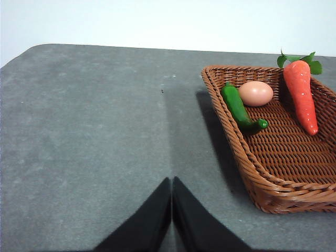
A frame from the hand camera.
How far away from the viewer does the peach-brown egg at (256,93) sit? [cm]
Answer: Close to 40.2 cm.
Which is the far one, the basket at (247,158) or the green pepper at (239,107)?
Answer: The green pepper.
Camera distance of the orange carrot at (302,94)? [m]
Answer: Somewhere near 0.382 m.
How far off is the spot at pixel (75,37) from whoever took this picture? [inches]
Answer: I'd estimate 27.1 in.
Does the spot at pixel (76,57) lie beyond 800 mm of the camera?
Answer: no
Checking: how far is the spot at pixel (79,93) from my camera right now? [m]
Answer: I'd estimate 0.459 m.
